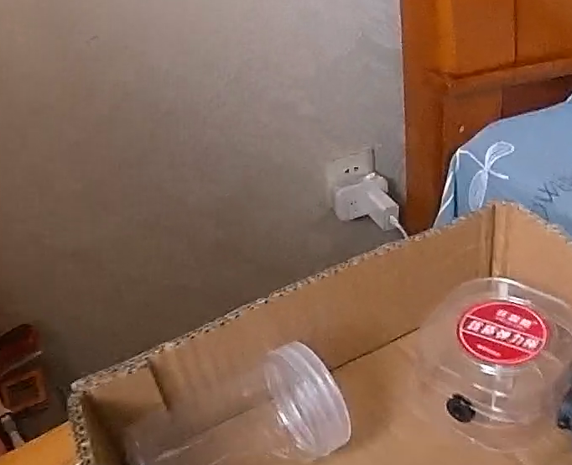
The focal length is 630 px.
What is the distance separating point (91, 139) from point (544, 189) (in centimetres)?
56.1

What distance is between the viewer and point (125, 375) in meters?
0.264

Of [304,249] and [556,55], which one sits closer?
[556,55]

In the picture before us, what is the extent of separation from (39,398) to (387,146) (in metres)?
0.652

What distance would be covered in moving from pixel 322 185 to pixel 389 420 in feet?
2.337

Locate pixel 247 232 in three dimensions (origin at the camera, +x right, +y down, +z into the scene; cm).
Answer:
(-6.0, -0.1, 96.6)

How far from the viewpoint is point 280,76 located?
870 mm

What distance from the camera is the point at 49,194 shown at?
2.598 feet

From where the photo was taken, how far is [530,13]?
74.8 cm

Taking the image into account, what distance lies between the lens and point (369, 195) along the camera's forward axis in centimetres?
97.9

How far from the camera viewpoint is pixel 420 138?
2.791 feet

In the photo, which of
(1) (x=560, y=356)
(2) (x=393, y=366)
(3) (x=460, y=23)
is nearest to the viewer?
(1) (x=560, y=356)

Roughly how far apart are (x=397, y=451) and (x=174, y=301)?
28.25 inches

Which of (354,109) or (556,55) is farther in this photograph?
(354,109)

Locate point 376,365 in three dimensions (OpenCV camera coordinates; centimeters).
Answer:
(4.9, 7.1, 32.9)

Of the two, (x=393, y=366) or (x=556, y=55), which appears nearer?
(x=393, y=366)

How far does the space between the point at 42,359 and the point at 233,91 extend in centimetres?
46.2

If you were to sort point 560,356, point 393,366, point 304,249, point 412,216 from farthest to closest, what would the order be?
point 304,249 → point 412,216 → point 393,366 → point 560,356

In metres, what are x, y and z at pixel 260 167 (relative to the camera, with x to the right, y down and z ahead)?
(-0.038, -0.097, 0.925)

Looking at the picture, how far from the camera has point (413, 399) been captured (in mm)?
305

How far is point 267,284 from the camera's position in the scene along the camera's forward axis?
3.371 feet

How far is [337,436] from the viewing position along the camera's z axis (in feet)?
0.878

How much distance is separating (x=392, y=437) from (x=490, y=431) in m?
0.048
